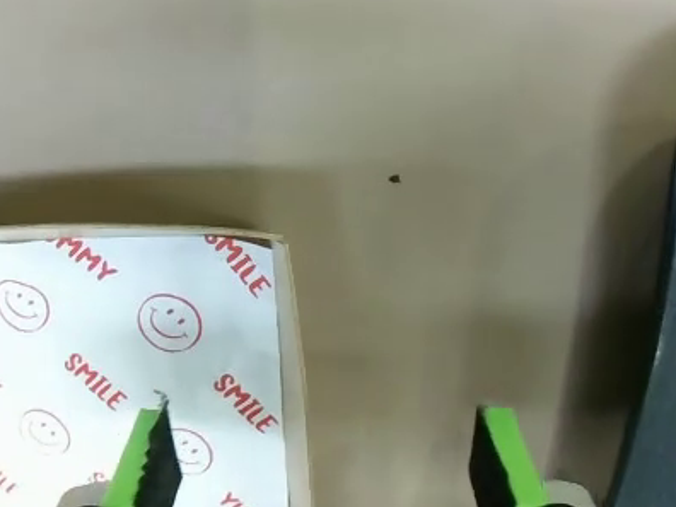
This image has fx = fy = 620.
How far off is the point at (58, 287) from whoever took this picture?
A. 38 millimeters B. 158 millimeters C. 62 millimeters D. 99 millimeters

B

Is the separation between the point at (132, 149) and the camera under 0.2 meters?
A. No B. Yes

B

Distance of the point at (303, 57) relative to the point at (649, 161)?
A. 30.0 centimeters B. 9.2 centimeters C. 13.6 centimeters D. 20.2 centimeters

B

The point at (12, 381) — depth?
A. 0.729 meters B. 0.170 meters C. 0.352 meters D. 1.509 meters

B

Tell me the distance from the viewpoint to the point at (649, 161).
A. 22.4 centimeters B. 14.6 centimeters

B

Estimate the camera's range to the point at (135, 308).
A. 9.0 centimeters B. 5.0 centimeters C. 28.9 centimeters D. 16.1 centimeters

D

